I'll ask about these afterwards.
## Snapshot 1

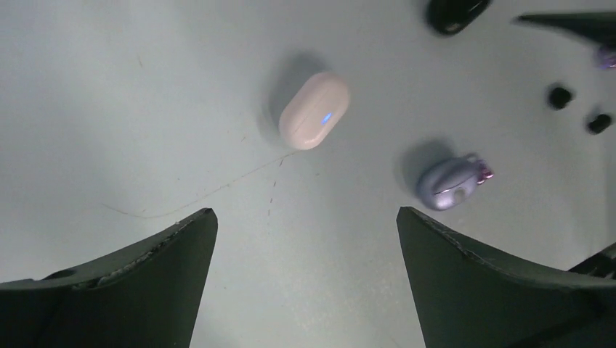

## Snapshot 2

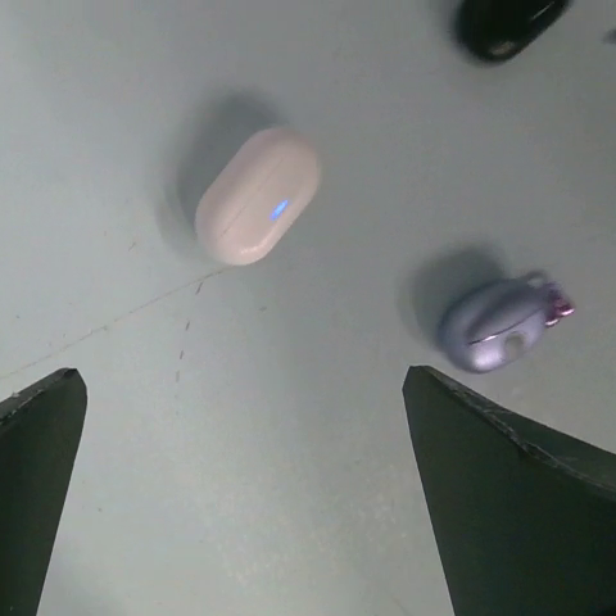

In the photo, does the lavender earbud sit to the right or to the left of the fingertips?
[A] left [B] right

B

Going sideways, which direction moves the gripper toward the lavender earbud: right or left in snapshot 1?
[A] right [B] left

A

